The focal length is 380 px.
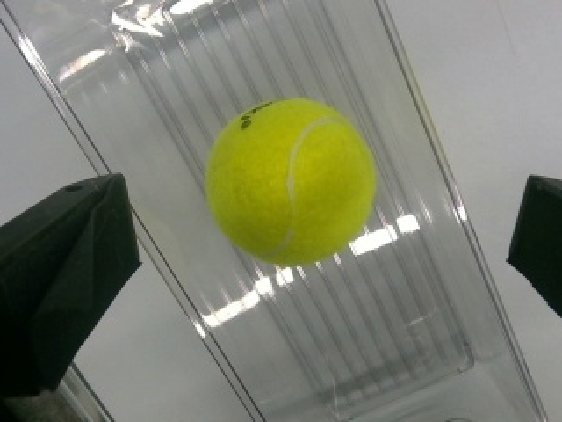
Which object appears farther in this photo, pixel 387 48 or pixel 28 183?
pixel 28 183

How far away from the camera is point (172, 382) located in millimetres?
225

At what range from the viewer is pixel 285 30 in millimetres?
175

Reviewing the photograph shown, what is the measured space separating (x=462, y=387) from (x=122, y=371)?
20.0 centimetres

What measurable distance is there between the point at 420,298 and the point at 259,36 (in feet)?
0.519

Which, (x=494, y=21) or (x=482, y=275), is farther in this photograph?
(x=482, y=275)

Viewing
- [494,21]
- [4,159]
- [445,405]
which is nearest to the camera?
[494,21]

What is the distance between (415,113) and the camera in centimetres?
18.2

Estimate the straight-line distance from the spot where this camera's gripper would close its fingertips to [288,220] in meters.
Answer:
0.026

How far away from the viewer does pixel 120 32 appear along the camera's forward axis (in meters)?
0.179

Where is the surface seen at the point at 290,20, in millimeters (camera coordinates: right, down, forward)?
(5, -87, 174)

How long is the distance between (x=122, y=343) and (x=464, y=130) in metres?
0.216

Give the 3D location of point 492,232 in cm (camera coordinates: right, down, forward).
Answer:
(11.3, 1.2, 19.5)

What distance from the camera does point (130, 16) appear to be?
0.177m

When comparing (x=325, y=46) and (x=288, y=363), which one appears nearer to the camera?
(x=325, y=46)

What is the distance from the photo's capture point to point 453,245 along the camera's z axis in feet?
0.648

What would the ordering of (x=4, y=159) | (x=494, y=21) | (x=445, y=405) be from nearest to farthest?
(x=494, y=21), (x=4, y=159), (x=445, y=405)

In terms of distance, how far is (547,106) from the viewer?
0.178 metres

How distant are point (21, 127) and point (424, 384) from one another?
0.838 ft

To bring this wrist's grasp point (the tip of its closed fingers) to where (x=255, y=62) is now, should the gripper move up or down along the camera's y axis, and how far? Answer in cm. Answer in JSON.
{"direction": "up", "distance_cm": 6.5}

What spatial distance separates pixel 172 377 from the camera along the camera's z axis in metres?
0.224

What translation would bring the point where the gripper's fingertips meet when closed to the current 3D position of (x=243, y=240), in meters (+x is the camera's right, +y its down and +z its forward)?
(-0.026, 0.015, 0.034)

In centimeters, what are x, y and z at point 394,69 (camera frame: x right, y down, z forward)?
(5.4, -6.7, 17.7)

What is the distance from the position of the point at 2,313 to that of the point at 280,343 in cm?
17.5

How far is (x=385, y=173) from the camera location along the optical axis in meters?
0.189

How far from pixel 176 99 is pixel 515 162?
17.1 centimetres

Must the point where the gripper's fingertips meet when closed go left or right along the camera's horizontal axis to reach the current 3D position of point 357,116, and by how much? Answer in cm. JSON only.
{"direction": "right", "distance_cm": 2.5}
